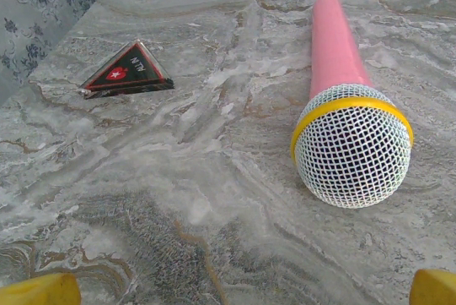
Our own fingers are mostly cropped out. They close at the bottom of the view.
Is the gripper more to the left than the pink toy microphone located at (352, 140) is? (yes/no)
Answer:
yes
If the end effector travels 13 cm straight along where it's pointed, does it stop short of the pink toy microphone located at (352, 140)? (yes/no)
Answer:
no
